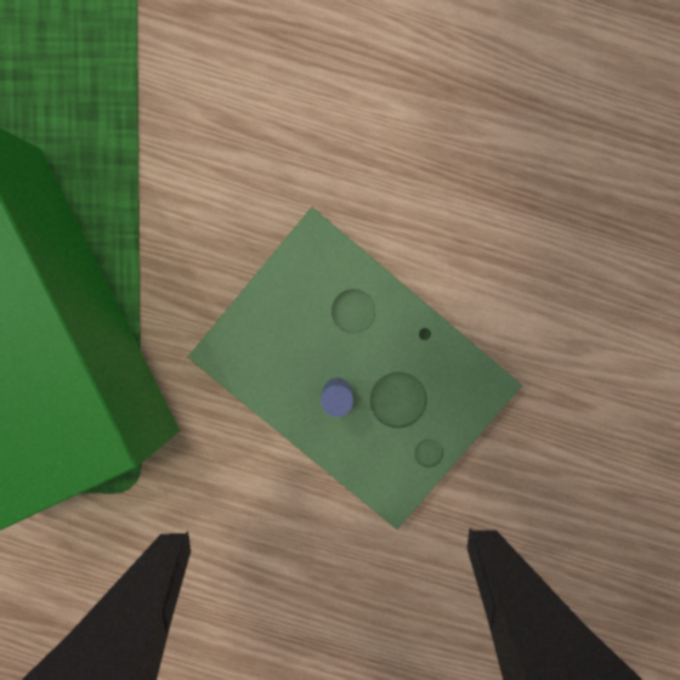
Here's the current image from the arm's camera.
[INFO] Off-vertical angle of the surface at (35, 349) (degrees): 90
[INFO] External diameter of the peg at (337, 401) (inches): 0.5
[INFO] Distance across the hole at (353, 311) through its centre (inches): 0.8
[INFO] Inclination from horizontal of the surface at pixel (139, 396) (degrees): 90
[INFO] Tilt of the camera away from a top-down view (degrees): 4
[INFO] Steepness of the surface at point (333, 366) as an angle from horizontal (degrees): 0
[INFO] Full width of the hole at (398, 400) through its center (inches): 1.1
